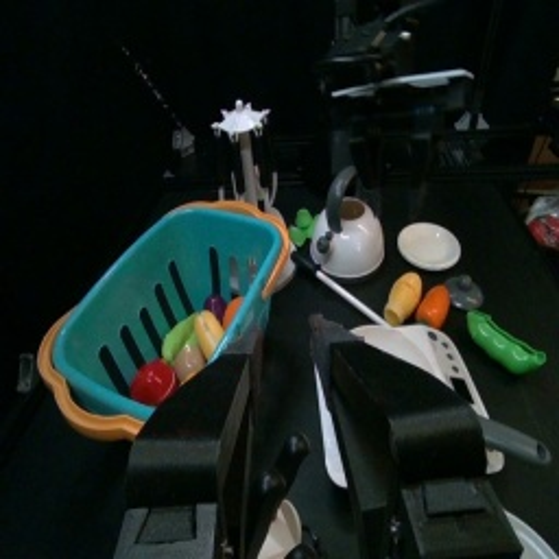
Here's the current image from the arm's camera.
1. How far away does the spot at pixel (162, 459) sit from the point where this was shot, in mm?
Approximately 70 millimeters.
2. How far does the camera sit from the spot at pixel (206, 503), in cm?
Its depth is about 6.9 centimeters.
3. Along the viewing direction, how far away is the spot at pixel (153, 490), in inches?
Somewhere near 2.7 inches.
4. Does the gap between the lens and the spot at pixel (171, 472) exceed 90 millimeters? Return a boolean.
false
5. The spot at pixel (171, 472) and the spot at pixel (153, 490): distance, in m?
0.004 meters
